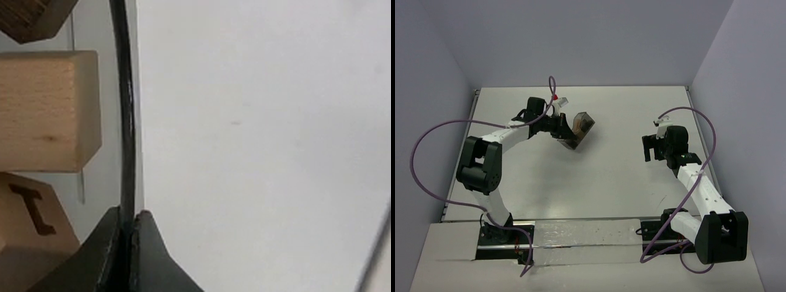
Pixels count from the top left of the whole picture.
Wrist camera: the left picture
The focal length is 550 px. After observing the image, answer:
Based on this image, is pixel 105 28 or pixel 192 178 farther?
pixel 192 178

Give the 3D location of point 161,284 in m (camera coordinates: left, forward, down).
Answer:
(0.006, 0.092, 0.023)

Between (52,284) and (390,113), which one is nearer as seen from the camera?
(52,284)

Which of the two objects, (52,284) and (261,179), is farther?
(261,179)

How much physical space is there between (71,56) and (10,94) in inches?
0.72

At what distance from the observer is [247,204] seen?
35.8 centimetres

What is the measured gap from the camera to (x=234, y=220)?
1.144ft

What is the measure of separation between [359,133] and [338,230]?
8.3 cm

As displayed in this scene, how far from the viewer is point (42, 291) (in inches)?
3.44

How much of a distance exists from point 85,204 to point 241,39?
15.2 cm

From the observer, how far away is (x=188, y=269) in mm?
319

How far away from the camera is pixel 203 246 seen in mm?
328

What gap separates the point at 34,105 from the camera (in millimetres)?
135

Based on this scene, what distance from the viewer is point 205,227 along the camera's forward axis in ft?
1.081

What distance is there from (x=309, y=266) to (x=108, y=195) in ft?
0.610

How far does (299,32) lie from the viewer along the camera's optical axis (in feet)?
1.323

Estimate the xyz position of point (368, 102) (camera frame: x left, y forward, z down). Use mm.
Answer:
(-143, 472, -36)
